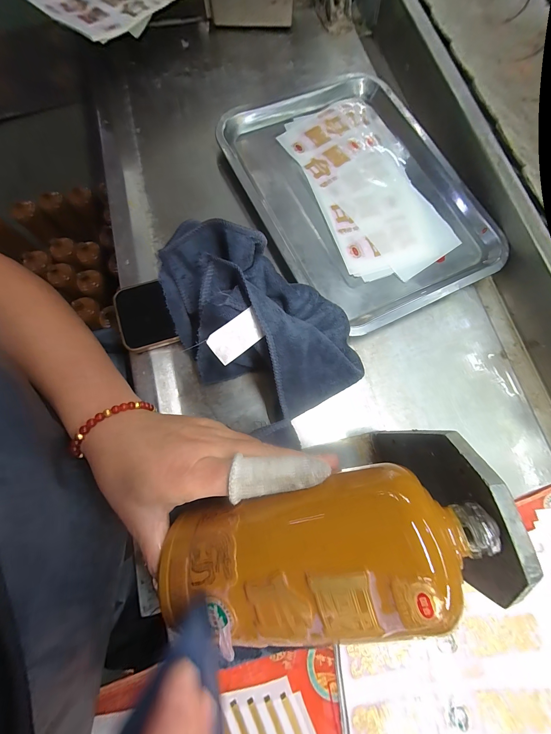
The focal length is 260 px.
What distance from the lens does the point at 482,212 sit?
339 mm

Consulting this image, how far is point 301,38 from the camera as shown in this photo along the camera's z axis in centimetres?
46.0

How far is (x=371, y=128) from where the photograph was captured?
0.385m

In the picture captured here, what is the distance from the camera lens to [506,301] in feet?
1.154

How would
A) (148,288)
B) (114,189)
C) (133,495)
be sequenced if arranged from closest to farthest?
(133,495), (148,288), (114,189)

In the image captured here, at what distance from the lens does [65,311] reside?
0.818 feet

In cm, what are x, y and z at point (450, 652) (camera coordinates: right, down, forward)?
(15.0, 24.5, 22.6)

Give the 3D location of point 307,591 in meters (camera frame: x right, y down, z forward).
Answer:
(0.015, 0.109, 0.128)

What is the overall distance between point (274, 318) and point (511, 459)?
29.5cm

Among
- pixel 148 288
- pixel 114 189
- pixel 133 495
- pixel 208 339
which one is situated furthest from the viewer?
pixel 114 189

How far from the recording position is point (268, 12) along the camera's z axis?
0.428 meters

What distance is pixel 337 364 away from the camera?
0.258 metres

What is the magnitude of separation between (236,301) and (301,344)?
68 mm

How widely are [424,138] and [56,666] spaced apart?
627 millimetres

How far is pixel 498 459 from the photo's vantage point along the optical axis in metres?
0.282

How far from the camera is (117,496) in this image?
17.1cm

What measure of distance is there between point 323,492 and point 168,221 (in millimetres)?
358

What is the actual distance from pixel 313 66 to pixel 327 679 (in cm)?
80.2

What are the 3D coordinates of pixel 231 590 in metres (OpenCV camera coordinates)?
(-0.023, 0.119, 0.140)

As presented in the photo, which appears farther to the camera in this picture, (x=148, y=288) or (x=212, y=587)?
(x=148, y=288)

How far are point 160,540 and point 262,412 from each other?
0.141m

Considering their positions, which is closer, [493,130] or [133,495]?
[133,495]

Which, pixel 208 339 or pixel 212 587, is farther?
pixel 208 339
